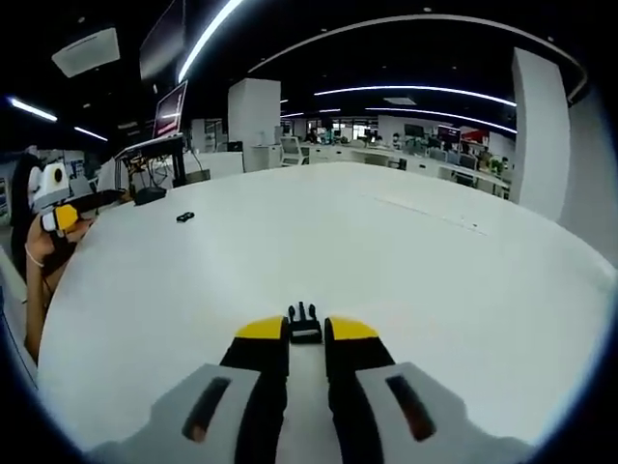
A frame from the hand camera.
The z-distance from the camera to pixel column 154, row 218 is 30.6 centimetres.
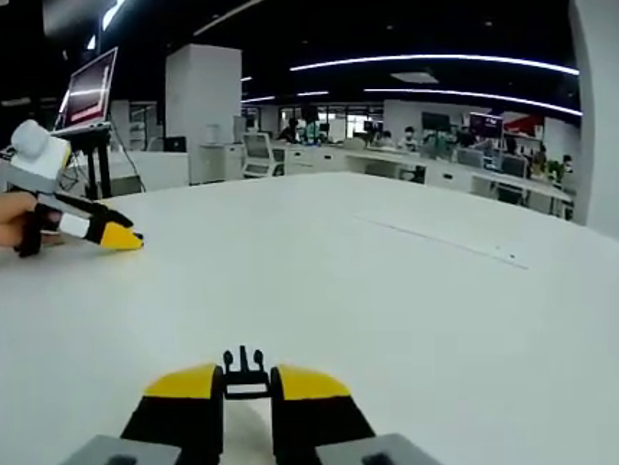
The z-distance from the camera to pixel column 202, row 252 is 31.3 centimetres.
